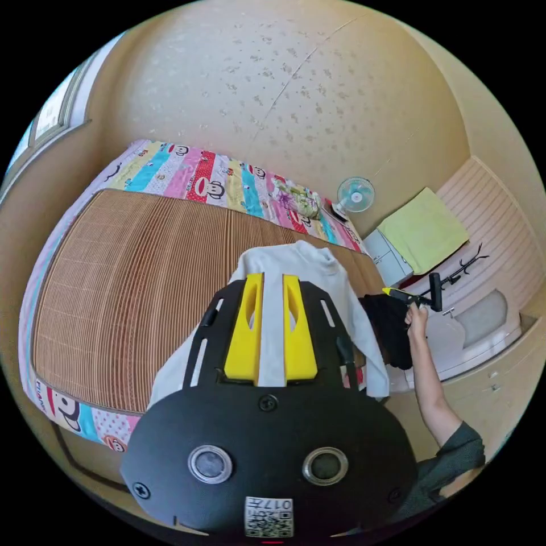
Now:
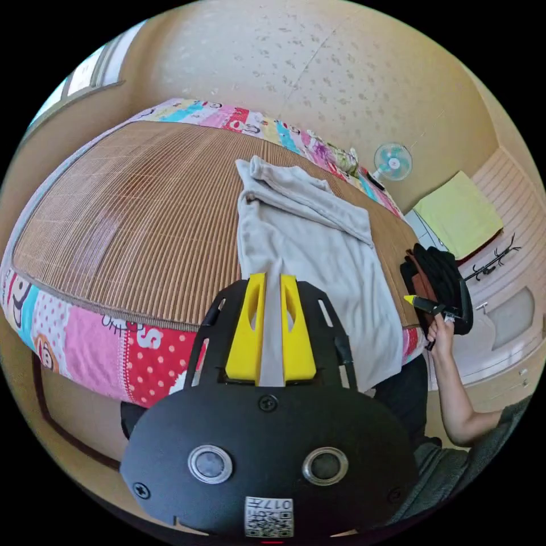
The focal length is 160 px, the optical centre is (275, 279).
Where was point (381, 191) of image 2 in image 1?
[342, 225]
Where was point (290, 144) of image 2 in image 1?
[254, 201]
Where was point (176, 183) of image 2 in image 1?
[161, 298]
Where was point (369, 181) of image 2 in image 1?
[331, 215]
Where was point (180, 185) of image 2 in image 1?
[165, 300]
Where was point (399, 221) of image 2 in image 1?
[358, 257]
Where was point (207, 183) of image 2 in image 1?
[186, 294]
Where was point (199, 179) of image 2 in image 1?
[178, 290]
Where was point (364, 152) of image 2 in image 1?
[328, 186]
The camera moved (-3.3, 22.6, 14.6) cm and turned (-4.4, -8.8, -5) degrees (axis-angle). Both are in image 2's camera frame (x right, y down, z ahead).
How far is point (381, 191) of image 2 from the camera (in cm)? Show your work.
Same point in image 1: (342, 225)
Lens distortion: too large to triangulate
Depth ~ 109.4 cm
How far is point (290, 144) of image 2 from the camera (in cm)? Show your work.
Same point in image 1: (254, 201)
Lens distortion: too large to triangulate
Depth ~ 72.9 cm
